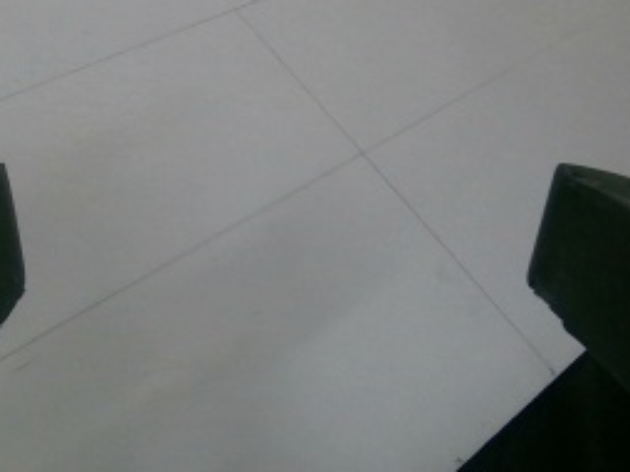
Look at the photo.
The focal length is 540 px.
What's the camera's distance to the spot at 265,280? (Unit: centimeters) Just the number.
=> 18.8
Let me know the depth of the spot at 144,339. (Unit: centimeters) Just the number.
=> 16.7
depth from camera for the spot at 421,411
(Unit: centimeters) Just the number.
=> 18.1
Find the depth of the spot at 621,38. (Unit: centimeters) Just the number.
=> 30.0
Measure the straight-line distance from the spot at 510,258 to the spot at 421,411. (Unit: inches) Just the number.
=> 2.9
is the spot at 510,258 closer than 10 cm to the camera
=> no
